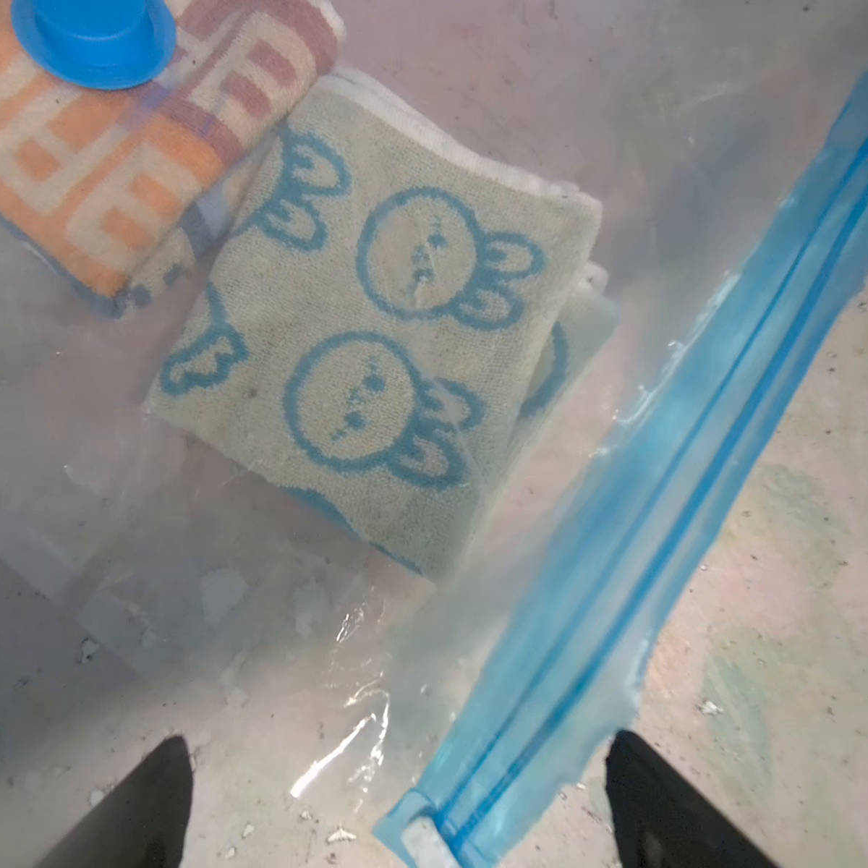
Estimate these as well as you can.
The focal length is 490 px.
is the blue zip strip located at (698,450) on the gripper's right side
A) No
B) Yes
B

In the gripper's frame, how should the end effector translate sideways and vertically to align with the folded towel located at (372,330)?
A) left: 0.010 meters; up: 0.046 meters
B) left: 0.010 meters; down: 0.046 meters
A

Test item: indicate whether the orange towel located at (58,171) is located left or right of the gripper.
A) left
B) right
A

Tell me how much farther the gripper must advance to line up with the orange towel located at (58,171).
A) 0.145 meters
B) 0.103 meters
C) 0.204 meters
A

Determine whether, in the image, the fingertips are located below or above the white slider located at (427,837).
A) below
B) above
B

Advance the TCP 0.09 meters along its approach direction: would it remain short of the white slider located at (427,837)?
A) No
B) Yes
A

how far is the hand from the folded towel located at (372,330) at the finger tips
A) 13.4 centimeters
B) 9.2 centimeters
A

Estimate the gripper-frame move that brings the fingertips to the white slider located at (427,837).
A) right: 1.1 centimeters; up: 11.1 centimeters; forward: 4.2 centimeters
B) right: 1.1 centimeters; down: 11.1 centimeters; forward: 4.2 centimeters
B

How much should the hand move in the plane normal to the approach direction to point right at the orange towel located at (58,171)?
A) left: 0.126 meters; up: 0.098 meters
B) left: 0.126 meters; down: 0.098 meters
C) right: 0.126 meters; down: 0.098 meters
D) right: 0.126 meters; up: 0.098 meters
A

